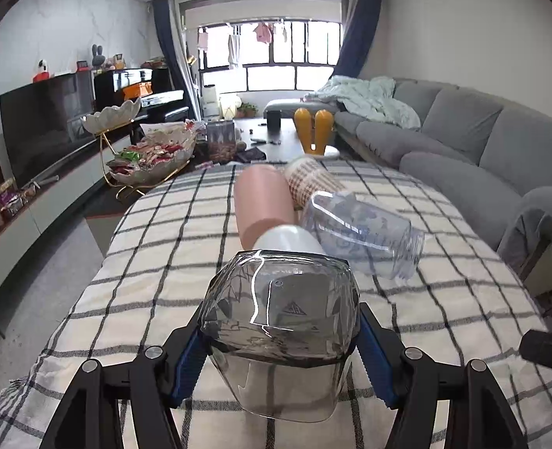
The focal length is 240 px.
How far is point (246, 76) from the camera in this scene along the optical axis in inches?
156.11

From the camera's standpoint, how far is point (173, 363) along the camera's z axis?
0.217 ft

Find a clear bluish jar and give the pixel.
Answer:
(361, 233)

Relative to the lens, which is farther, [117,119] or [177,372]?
[117,119]

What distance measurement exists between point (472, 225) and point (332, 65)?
4579mm

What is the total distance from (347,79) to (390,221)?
9.258 feet

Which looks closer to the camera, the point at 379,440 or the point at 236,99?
the point at 379,440

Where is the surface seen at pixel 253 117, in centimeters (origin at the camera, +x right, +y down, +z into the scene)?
(-44.2, -205.0, 428.9)

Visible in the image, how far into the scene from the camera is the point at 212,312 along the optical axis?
0.090 meters

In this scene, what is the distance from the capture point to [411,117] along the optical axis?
1.653m

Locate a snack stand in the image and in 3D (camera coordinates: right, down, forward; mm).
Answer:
[150,155], at (-374, -211, 627)

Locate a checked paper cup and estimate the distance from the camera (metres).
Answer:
(312, 178), 0.308 metres

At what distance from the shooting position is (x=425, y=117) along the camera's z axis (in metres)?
1.585

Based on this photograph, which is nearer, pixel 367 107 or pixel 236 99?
pixel 367 107

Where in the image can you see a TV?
(40,124)

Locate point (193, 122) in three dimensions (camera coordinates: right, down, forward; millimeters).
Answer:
(-419, -526, 1103)

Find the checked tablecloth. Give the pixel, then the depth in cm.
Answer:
(150,272), 24.3 cm

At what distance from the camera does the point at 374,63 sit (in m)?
2.607

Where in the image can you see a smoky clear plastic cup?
[281,311]

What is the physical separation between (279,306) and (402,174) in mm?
496

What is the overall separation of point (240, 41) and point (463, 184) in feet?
14.522

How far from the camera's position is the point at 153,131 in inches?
28.60

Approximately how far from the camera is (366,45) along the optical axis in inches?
96.46
